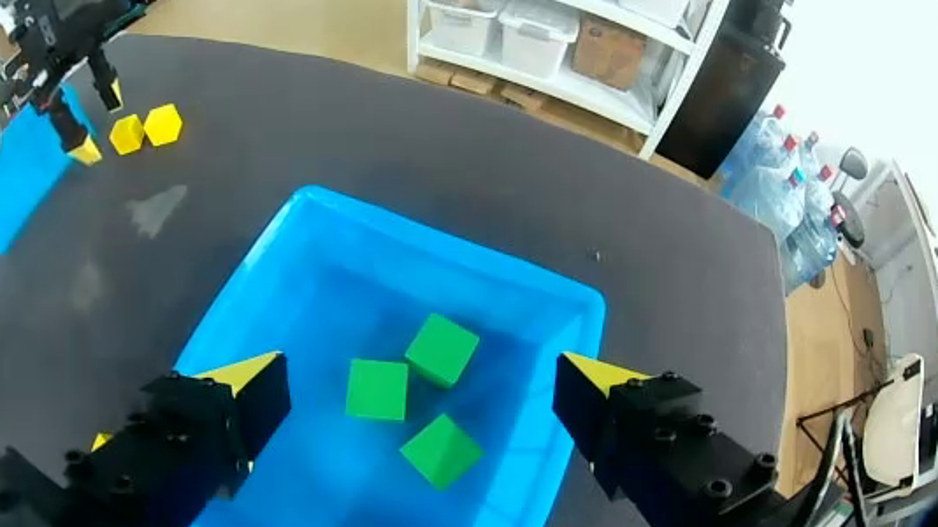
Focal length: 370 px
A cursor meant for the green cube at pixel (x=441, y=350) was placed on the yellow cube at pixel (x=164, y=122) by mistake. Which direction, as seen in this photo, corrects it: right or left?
Right
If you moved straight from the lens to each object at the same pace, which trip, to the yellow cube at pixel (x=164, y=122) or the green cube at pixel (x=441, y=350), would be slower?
The yellow cube
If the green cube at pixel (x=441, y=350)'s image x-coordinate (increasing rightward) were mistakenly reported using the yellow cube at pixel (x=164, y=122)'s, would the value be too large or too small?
Too small
